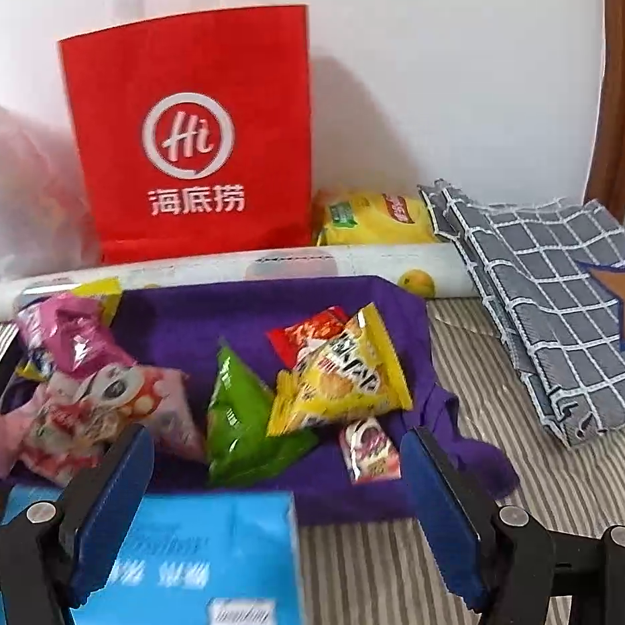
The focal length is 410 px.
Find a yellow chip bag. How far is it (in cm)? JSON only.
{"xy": [351, 380], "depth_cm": 22.5}
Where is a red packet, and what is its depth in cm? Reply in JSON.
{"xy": [295, 341], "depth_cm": 32.2}
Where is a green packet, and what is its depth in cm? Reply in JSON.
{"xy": [243, 455], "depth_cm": 23.0}
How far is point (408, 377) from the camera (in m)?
0.269
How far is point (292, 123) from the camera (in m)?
0.331
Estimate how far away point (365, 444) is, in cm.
24.0
